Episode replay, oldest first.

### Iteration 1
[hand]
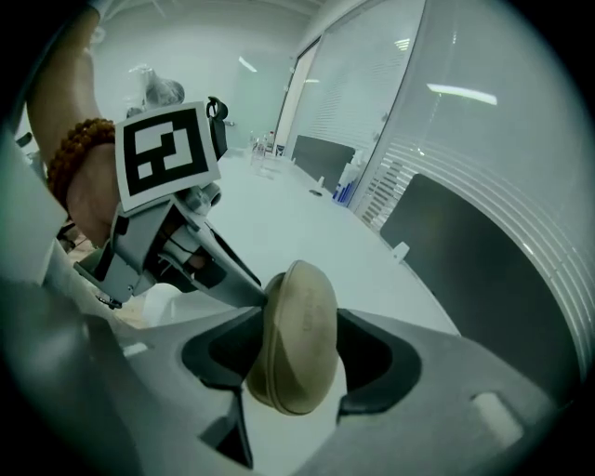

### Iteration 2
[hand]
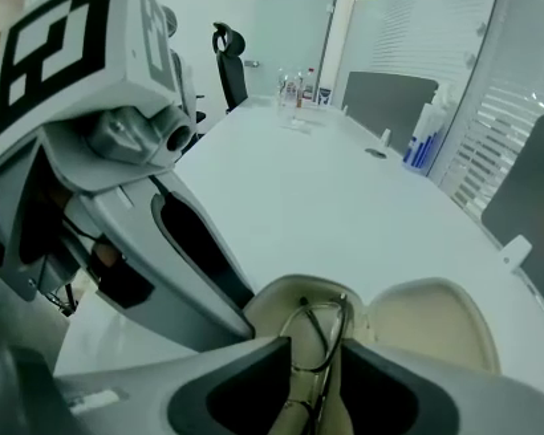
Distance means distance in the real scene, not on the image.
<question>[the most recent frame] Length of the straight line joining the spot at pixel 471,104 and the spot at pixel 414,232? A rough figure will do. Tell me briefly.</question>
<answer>Looks like 40 centimeters.</answer>

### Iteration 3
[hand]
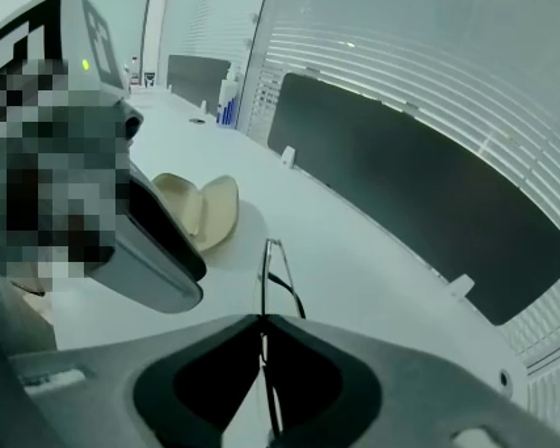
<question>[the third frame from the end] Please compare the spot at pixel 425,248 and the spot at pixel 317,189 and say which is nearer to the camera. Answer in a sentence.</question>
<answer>Pretty sure it's the spot at pixel 425,248.</answer>
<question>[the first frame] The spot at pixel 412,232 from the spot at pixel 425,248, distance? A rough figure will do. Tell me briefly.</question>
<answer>approx 6 centimeters</answer>
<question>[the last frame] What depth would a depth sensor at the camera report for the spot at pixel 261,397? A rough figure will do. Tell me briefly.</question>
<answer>16 centimeters, roughly.</answer>
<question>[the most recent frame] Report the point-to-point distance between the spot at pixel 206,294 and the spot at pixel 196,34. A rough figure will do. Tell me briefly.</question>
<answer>Looks like 127 centimeters.</answer>
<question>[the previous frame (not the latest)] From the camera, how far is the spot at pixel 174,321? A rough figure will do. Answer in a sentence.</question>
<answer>I'd estimate 8 centimeters.</answer>
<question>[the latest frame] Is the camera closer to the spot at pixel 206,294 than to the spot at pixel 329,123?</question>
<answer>yes</answer>
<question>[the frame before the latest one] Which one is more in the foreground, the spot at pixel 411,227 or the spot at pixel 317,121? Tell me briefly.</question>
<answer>The spot at pixel 411,227, it seems.</answer>
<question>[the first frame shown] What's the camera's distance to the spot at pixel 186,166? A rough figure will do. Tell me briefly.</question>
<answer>6 centimeters or so.</answer>
